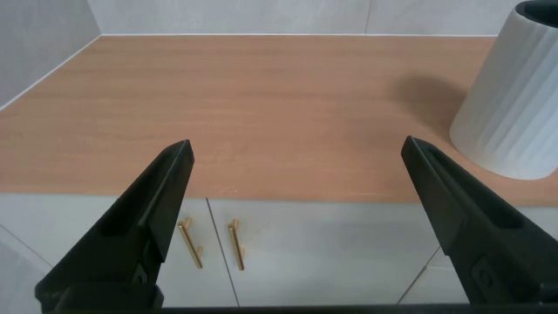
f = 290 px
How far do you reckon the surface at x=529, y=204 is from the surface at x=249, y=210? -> approximately 38.4 centimetres
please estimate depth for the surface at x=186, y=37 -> approximately 82.5 centimetres
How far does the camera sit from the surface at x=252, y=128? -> approximately 49.5 centimetres
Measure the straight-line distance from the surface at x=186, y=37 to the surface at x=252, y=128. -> approximately 50.0 centimetres
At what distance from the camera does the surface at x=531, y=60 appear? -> approximately 32.0 centimetres
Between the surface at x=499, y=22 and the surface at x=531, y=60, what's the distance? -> approximately 63.9 centimetres
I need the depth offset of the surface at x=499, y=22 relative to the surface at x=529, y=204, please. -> approximately 41.0 centimetres
